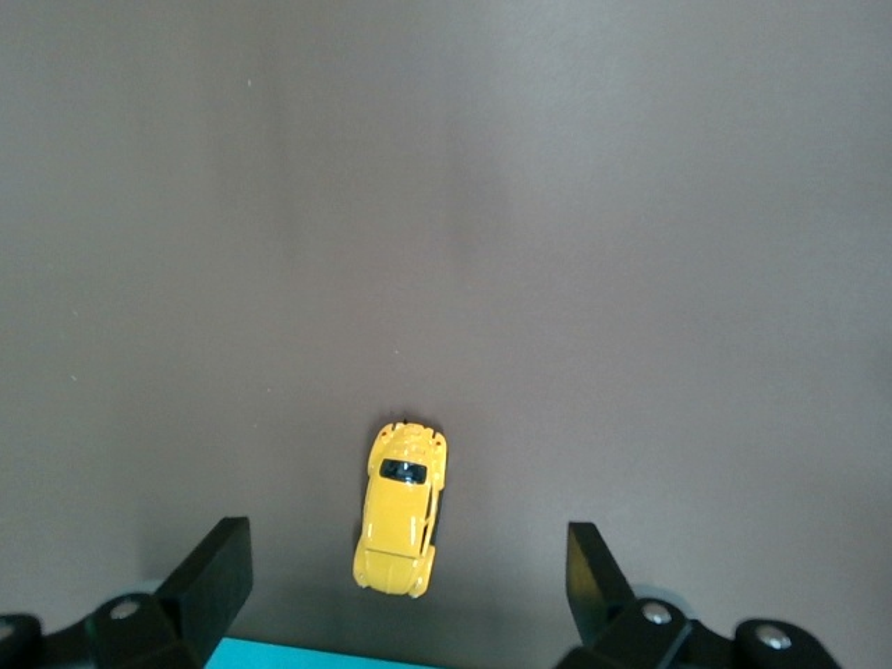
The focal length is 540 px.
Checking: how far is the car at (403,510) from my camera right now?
Around 30.4cm.
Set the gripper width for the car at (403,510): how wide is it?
Around 4.3cm.
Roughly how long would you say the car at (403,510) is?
Around 10.4cm.
